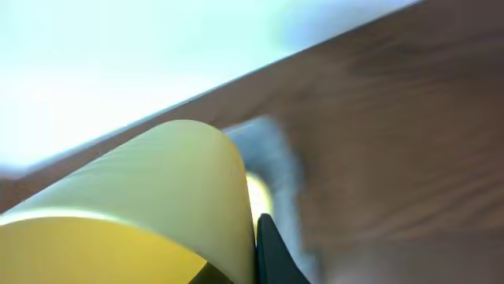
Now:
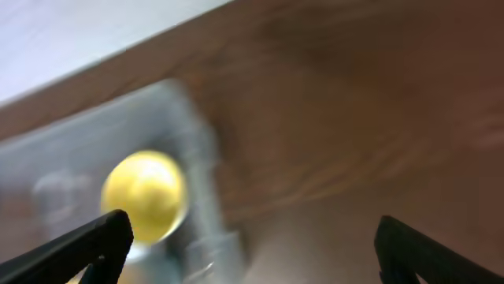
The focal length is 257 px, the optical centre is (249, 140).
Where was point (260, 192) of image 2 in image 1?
[339, 223]
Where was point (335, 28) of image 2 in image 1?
[427, 68]
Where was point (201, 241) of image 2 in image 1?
hidden
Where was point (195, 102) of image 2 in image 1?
[283, 133]
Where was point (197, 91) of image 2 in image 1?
[285, 122]
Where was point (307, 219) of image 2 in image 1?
[387, 257]
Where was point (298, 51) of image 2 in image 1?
[386, 90]
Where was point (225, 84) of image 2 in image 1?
[311, 117]
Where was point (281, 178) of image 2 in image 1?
[361, 212]
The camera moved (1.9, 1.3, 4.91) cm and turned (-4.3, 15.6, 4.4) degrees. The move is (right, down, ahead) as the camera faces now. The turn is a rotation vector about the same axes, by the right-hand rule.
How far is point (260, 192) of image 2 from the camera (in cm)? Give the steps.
In image 1: (339, 223)
Lens distortion: small
Corrected for the turn = (339, 223) rotated by (4.3, -15.6, -4.4) degrees = (269, 194)
Shift in x = 269 − 260 = 9 px, too small to triangulate
Depth by eye ≈ 37.4 cm
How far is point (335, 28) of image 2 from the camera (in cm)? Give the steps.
In image 1: (427, 68)
Lens distortion: small
Corrected for the turn = (427, 68) rotated by (4.3, -15.6, -4.4) degrees = (335, 48)
Shift in y = 48 − 28 = 20 px
Pixels from centre = 48 − 140 = -92 px
Depth = (focal length × move down − pixels from centre × move ahead) / shift = (257 × 1.3 − (-92) × 4.91) / 20 = (334.1 − (-451.72)) / 20 = 785.82 / 20 = 39.3 cm
